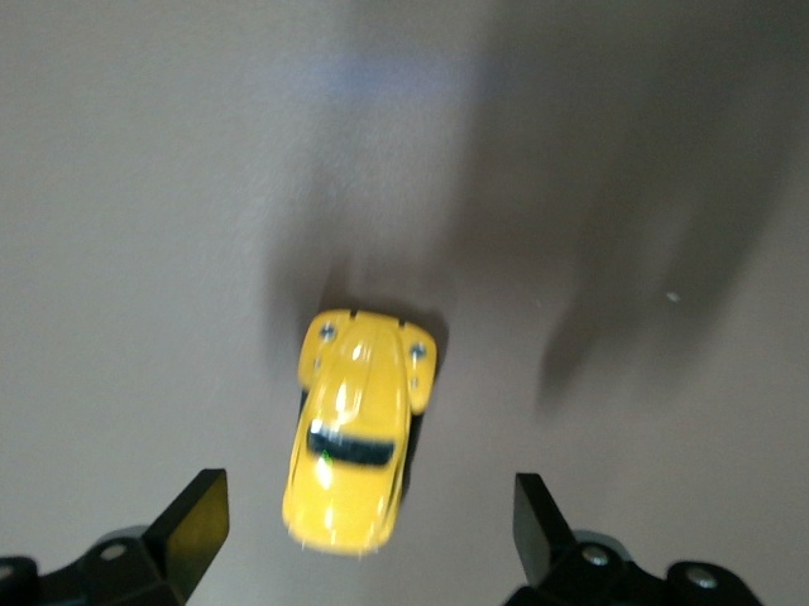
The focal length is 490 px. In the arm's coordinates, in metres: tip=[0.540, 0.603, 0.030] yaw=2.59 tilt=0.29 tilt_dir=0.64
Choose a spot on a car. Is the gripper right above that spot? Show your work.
Car: at (352, 429)
Spot straight below the gripper: (375, 482)
Error right in the image ≈ -0.008 m
Error up in the image ≈ 0.020 m
Image right, in the arm's axes = (cos(yaw), sin(yaw)) = (cos(2.59), sin(2.59)) = (-0.852, 0.524)
Image up, in the arm's axes = (-sin(yaw), cos(yaw)) = (-0.524, -0.852)
Move = error right × image right + error up × image up = -0.008 × (-0.852, 0.524) + 0.020 × (-0.524, -0.852) = (-0.004, -0.021) m
Target = tip + move = (0.540, 0.603) + (-0.004, -0.021) = (0.536, 0.582) m
Length of the move = √((-0.004)² + (-0.021)²) = 0.021 m
Lined up (within 0.02 m)? 0.021 ≥ 0.02, so no
